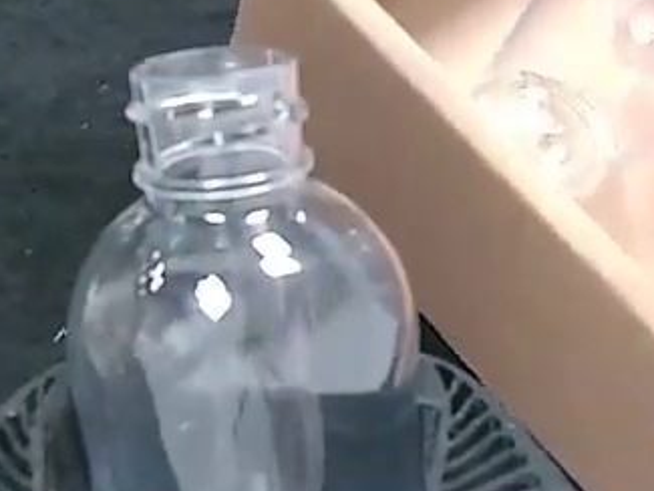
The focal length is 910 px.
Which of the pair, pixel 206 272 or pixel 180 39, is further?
pixel 180 39

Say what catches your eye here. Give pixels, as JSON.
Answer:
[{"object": "clear uncapped bottle", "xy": [234, 357]}]

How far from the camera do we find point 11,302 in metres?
0.18

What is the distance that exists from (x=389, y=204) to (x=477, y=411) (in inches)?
2.53

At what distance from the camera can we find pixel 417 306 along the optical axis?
0.673 ft

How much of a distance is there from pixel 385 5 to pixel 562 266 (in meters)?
0.10

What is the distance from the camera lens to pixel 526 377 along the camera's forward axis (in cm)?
18.6

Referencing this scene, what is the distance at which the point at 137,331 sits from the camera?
12.5 cm

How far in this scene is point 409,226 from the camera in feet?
0.63

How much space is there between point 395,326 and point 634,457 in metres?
0.07

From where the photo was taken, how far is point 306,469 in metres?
0.13

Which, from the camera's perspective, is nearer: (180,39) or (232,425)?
(232,425)

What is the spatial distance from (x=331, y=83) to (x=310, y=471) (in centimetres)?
8.2

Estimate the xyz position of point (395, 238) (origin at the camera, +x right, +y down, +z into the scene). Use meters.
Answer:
(0.015, -0.002, 0.198)

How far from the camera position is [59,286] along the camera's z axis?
0.18 meters

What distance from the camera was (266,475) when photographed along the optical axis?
0.421ft

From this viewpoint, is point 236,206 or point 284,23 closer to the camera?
point 236,206

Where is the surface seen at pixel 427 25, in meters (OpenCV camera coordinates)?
(0.026, -0.056, 0.236)
